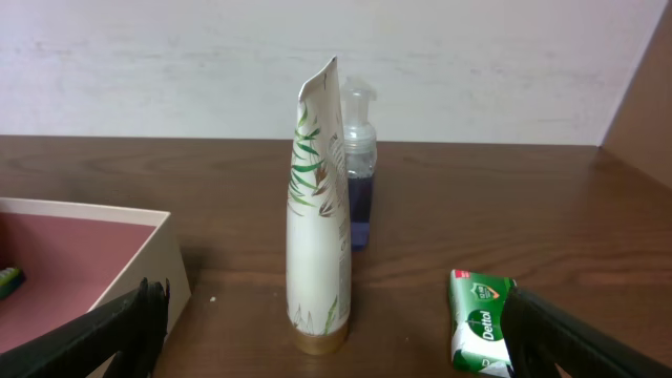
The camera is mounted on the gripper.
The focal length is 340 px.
Which sideways direction, left or right, would not bring the gripper nearer to the green Dettol soap as the camera sees it? Answer: left
Measuring how far the white leaf-printed tube is from the green Dettol soap, with the tape's end hooked on the white leaf-printed tube, which way does the tape run across the photo: left or right? Answer: right
If a loop walks image rows from top to bottom, which of the green Dettol soap or the white leaf-printed tube does it hit first? Answer: the white leaf-printed tube
